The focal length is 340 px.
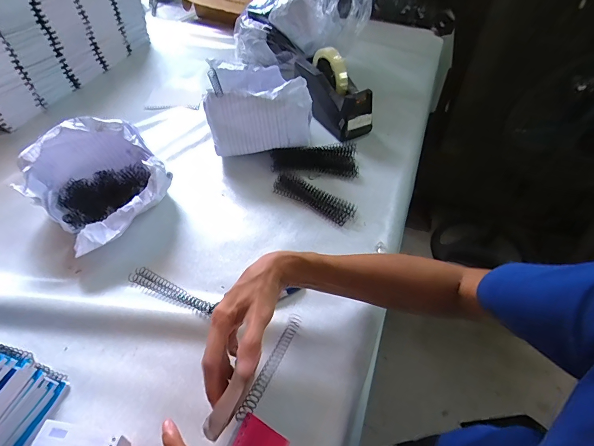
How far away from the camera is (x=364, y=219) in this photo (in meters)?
0.547

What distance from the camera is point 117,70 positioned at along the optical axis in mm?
921

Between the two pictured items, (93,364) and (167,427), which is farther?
(93,364)

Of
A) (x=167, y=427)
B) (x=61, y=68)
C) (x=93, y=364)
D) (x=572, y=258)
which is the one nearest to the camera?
(x=167, y=427)

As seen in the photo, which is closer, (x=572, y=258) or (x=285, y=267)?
(x=285, y=267)

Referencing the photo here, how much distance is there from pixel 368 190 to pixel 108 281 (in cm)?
42.8

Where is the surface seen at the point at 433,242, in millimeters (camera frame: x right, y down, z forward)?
(701, 101, 1724)

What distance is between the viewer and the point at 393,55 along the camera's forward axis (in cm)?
93.4

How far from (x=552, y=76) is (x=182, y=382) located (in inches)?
45.70

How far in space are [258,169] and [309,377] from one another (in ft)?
1.241

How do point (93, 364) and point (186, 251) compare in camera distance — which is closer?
point (93, 364)

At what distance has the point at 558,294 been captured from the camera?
0.271 m

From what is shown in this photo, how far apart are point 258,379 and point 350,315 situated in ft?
0.449

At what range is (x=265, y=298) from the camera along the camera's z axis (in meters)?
0.331

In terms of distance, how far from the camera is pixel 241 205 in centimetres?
58.3

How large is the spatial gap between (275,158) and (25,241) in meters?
0.427

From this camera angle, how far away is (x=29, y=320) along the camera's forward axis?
0.436 m

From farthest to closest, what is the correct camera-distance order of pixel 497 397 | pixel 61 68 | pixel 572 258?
1. pixel 572 258
2. pixel 497 397
3. pixel 61 68

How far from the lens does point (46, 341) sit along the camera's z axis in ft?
1.388

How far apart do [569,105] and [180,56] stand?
1.190m

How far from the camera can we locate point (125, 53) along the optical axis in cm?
94.1

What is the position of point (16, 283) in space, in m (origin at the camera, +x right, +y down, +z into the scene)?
(-0.389, 0.084, 0.466)

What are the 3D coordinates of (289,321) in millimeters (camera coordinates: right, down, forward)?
(-10, 127, 429)
